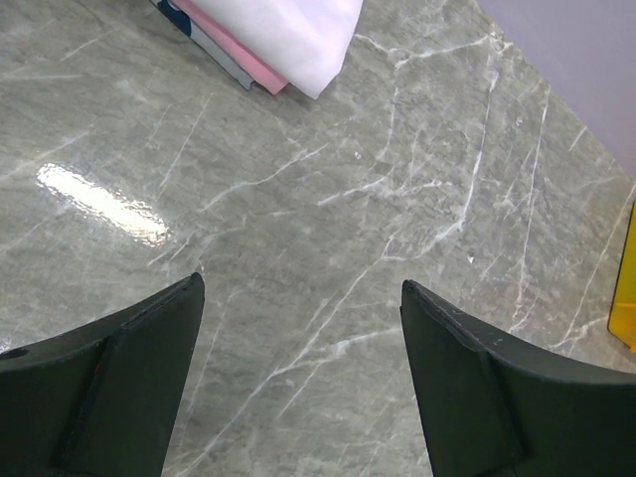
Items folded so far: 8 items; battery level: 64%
Let me know the depth of the spot at 609,329.
Looking through the camera, the spot at 609,329 is about 54.5 cm away.
Give an estimate of the distance between the white t-shirt at 298,30 and the spot at 156,311.
The white t-shirt at 298,30 and the spot at 156,311 sit about 23.1 cm from each other.
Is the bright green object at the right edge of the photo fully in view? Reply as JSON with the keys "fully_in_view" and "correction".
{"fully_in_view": false, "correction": "The object at the right edge is yellow, not bright green, and only part of it is visible."}
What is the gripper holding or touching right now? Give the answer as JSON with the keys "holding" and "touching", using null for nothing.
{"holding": null, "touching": null}
Guess how far the spot at 381,136 is from the lens.
The spot at 381,136 appears at a camera distance of 38.8 cm.
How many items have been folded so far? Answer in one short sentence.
8 items have been folded so far.
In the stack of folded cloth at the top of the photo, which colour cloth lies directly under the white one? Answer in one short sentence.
A pink cloth lies directly under the white one.
please estimate depth for the white t-shirt at 298,30
In this image, the depth of the white t-shirt at 298,30 is roughly 26.6 cm.
